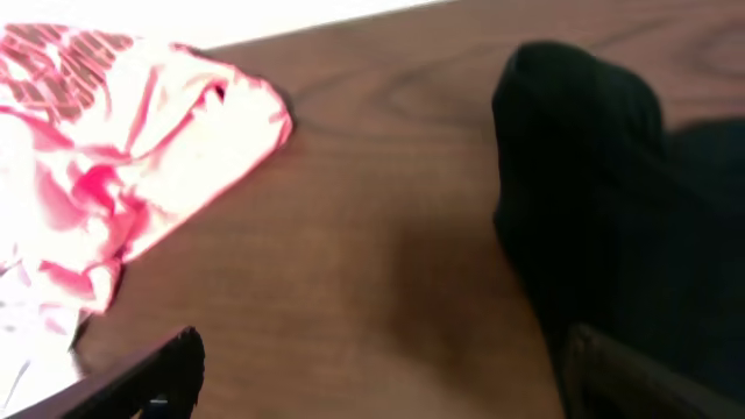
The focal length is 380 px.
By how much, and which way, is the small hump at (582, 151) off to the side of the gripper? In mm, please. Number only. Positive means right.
123

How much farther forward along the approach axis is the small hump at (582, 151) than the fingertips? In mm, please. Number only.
145

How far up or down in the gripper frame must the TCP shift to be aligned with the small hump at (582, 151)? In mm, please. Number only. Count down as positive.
-5

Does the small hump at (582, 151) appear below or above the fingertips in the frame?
above

